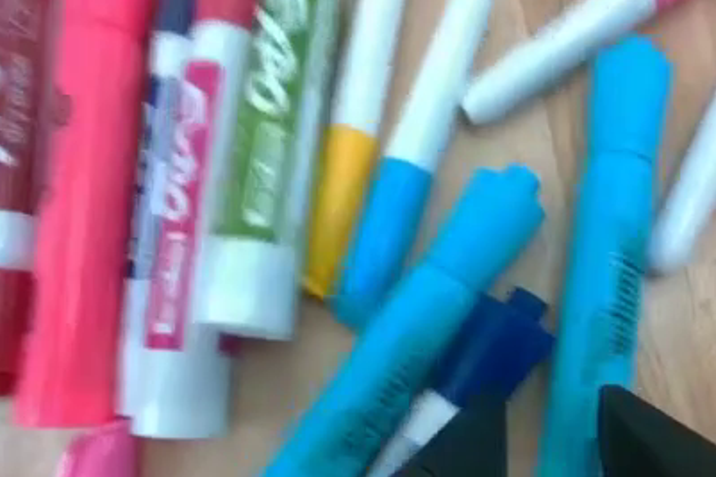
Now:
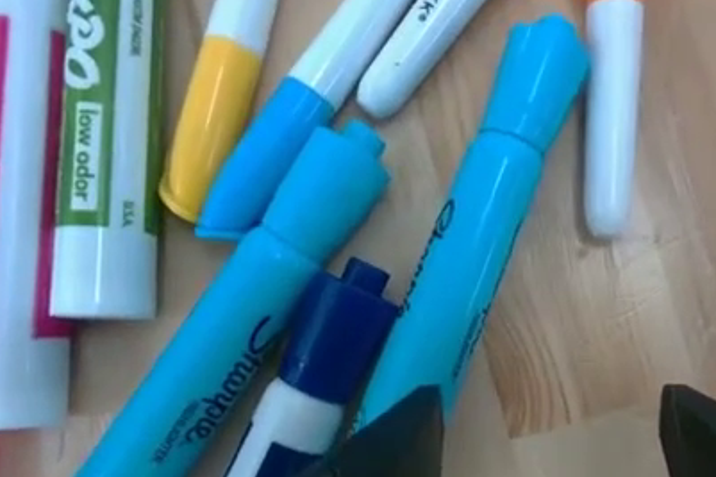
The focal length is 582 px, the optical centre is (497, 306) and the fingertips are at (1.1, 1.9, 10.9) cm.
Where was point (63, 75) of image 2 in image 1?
[246, 98]
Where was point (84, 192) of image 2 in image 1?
[259, 207]
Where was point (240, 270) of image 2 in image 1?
[408, 302]
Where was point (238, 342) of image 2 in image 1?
[398, 364]
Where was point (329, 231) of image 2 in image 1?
[489, 265]
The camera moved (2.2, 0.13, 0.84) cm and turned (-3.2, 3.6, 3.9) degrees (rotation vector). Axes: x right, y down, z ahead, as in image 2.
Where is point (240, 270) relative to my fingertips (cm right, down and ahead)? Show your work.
In image 1: (408, 302)
Lens distortion: small
Corrected for the turn = (408, 302) rotated by (3.2, -3.6, -3.9) degrees = (369, 277)
Disparity in x = 369 - 240 = 129 px
Pixels from centre = 369 - 497 = -128 px
Depth = (focal length * move right - pixels from centre * move ahead) / disparity = (582 * 2.2 - (-128) * 0.84) / 129 = (1280.4 - (-107.52)) / 129 = 1387.92 / 129 = 10.8 cm
Right of the camera = (x - centre x) * depth / focal length = (240 - 497) * 10.8 / 582 = -4.8 cm
Down from the camera = (y - centre y) * depth / focal length = (270 - 306) * 10.8 / 582 = -0.7 cm
From the fingertips = (right, down, depth) - fingertips = (-4.8, -0.7, 10.8) - (1.1, 1.9, 10.9) = (-5.9, -2.6, -0.1) cm
Between the fingers? no
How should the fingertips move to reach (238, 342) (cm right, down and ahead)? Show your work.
In image 1: (398, 364)
Lens distortion: small
Corrected for the turn = (398, 364) rotated by (3.2, -3.6, -3.9) degrees = (364, 340)
Disparity in x = 364 - 238 = 126 px
Pixels from centre = 364 - 497 = -133 px
Depth = (focal length * move right - pixels from centre * move ahead) / disparity = (582 * 2.2 - (-133) * 0.84) / 126 = (1280.4 - (-111.72)) / 126 = 1392.12 / 126 = 11.0 cm
Right of the camera = (x - centre x) * depth / focal length = (238 - 497) * 11.0 / 582 = -4.9 cm
Down from the camera = (y - centre y) * depth / focal length = (342 - 306) * 11.0 / 582 = 0.7 cm
From the fingertips = (right, down, depth) - fingertips = (-4.9, 0.7, 11.0) - (1.1, 1.9, 10.9) = (-6.0, -1.2, 0.1) cm
Between the fingers? no
